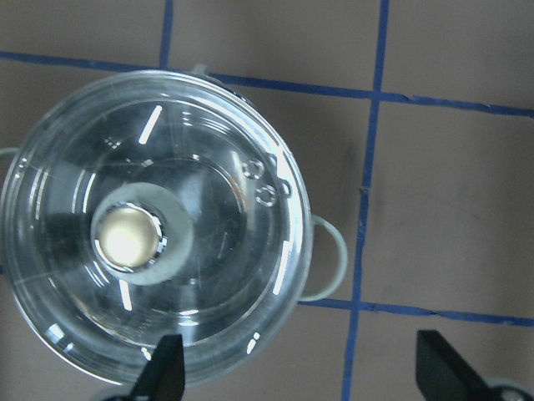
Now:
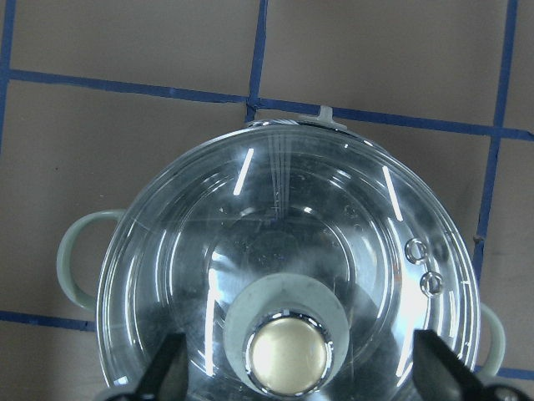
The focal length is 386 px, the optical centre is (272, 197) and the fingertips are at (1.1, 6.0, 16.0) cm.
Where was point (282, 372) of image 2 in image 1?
[121, 247]
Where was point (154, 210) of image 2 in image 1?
[51, 144]
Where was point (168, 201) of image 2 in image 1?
[64, 138]
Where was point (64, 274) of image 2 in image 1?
out of view
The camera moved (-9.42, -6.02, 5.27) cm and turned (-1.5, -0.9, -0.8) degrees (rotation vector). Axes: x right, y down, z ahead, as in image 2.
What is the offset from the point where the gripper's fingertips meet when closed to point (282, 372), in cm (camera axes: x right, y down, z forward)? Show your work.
Match in image 1: (121, 247)
Lens distortion: small
Corrected for the turn = (121, 247) rotated by (1.5, 0.9, 0.8) degrees = (128, 234)
Shift in x = 128 − 282 = -154 px
Pixels from centre = 128 − 272 = -144 px
Depth = (focal length × move right − pixels from centre × move ahead) / shift = (386 × (-9.42) − (-144) × 5.27) / (-154) = (-3636.12 − (-758.88)) / (-154) = -2877.24 / (-154) = 18.7 cm
Right of the camera = (x − centre x) × depth / focal length = (282 − 272) × 18.7 / 386 = 0.5 cm
Down from the camera = (y − centre y) × depth / focal length = (372 − 197) × 18.7 / 386 = 8.5 cm
From the fingertips = (right, down, depth) − fingertips = (0.5, 8.5, 18.7) − (1.1, 6.0, 16.0) = (-0.6, 2.5, 2.7) cm
Would the fingertips close on that exact spot? no
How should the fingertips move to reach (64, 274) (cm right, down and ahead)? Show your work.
Match in image 1: out of view, so can't triangulate
Estimated depth ≈ 25.8 cm
Right of the camera = (x − centre x) × depth / focal length = (64 − 272) × 25.8 / 386 = -13.9 cm
Down from the camera = (y − centre y) × depth / focal length = (274 − 197) × 25.8 / 386 = 5.1 cm
From the fingertips = (right, down, depth) − fingertips = (-13.9, 5.1, 25.8) − (1.1, 6.0, 16.0) = (-15.0, -0.9, 9.8) cm
Would the fingertips close on that exact spot? no
